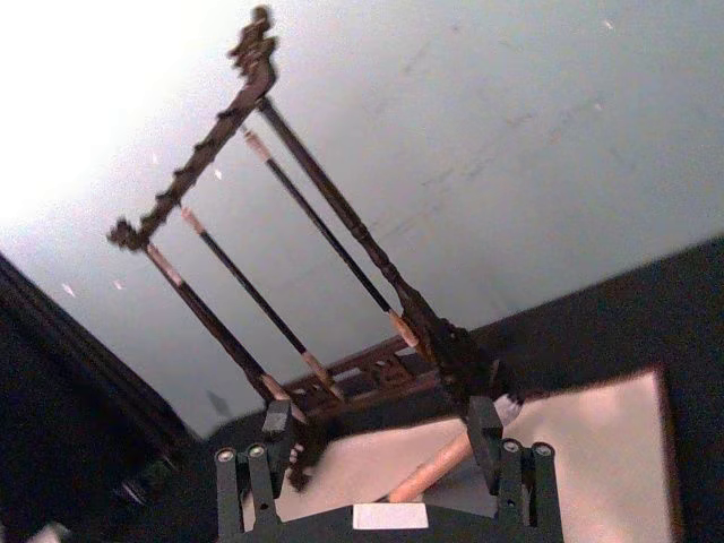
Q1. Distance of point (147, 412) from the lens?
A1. 1060 mm

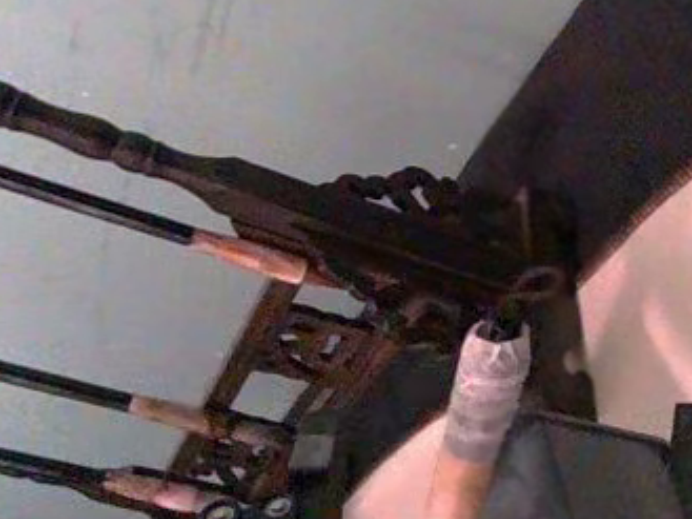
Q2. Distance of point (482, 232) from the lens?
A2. 306 mm

